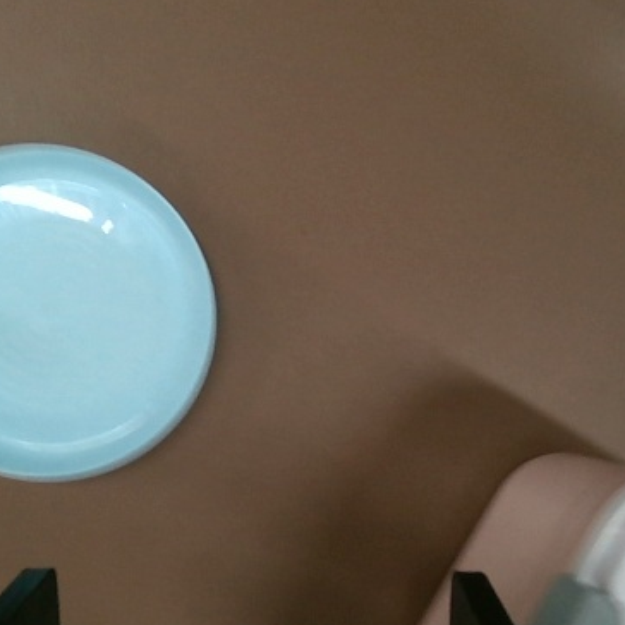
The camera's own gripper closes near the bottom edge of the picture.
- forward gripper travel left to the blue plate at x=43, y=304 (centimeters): 23
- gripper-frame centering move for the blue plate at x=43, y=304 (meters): 0.14 left; 0.07 up
